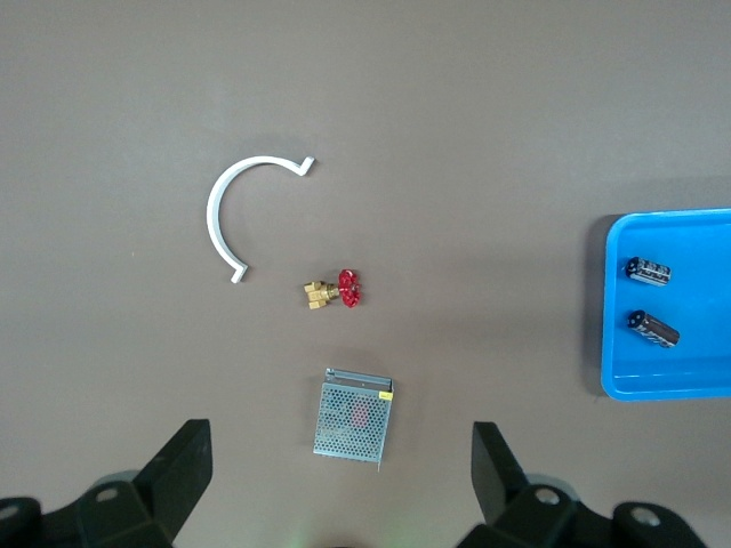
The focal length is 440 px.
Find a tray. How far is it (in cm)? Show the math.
Position in the image: (689, 242)
Opposite edges: (666, 211), (666, 399)
Size in the image = 399 - 211 = 188 px
Physical size ≈ 26.3 cm
Depth = focal length × physical size / size in the image = 440 × 26.3 / 188 = 61.6 cm
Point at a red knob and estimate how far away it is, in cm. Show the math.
Position in the image: (348, 285)
Opposite edges: (349, 270), (349, 307)
Size in the image = 307 - 270 = 37 px
Physical size ≈ 5.0 cm
Depth = focal length × physical size / size in the image = 440 × 5.0 / 37 = 59.5 cm
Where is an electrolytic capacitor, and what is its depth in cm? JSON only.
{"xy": [641, 322], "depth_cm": 60.4}
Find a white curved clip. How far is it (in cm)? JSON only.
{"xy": [240, 267], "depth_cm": 60.2}
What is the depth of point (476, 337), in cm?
64.0
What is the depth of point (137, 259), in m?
0.626
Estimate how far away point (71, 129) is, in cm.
59.6
